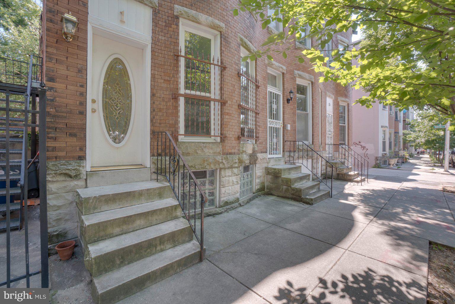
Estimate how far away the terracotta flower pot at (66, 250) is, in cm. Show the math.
Edges: (55, 248), (74, 248)
Actual size ≈ 26.6 cm
Size in the image = 74 - 55 = 19 px
Focal length ≈ 210 px
Depth = focal length · actual size / size in the image = 210 · 26.6 / 19 = 294.0 cm
